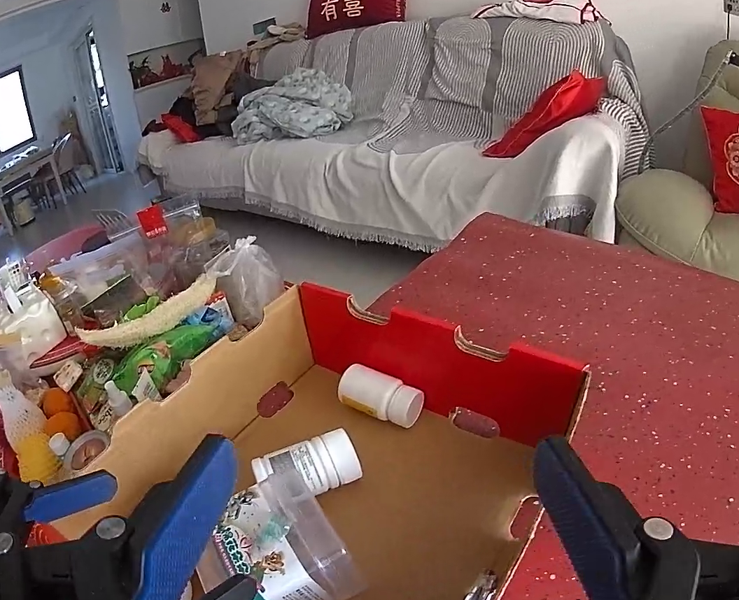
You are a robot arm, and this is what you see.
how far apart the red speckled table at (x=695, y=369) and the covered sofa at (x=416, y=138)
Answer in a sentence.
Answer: A straight line from the red speckled table at (x=695, y=369) to the covered sofa at (x=416, y=138) would be 134.3 cm long.
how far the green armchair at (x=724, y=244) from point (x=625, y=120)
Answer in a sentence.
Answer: A straight line from the green armchair at (x=724, y=244) to point (x=625, y=120) would be 59.6 cm long.
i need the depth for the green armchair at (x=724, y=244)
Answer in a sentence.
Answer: The depth of the green armchair at (x=724, y=244) is 71.5 cm.
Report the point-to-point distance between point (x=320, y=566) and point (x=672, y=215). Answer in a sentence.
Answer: The Euclidean distance from point (x=320, y=566) to point (x=672, y=215) measures 100.2 cm.
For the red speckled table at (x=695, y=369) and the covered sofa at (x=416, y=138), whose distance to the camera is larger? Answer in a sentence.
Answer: Of the red speckled table at (x=695, y=369) and the covered sofa at (x=416, y=138), the one sitting further away is the covered sofa.
